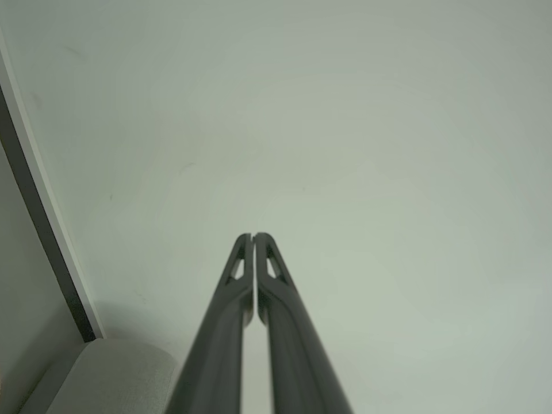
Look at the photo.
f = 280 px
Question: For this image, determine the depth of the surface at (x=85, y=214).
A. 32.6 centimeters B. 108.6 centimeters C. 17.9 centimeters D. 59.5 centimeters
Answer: D

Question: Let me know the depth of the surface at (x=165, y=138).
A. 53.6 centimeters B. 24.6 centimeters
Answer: A

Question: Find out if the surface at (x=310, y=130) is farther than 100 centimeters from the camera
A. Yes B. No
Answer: B

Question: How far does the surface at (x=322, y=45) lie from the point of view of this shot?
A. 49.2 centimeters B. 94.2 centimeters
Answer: A

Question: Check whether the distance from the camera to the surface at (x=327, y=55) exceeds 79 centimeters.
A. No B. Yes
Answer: A

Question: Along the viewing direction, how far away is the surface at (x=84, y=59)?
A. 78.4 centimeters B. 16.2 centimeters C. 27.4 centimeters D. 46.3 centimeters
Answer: D

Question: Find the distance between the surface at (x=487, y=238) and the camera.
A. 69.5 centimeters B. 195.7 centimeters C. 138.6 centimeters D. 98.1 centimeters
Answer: A

